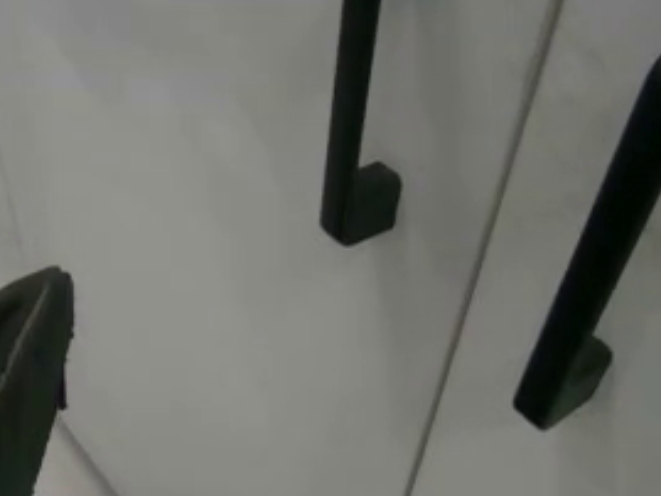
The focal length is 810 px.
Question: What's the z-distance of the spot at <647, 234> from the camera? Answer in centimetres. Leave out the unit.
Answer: 17.7

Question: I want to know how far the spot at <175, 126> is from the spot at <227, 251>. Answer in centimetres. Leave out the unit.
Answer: 5.3

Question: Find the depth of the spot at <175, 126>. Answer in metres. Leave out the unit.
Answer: 0.321

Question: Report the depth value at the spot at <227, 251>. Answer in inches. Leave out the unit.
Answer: 12.8

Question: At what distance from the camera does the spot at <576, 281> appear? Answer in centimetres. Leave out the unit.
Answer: 16.3

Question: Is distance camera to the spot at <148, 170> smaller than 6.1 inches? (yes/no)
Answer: No.

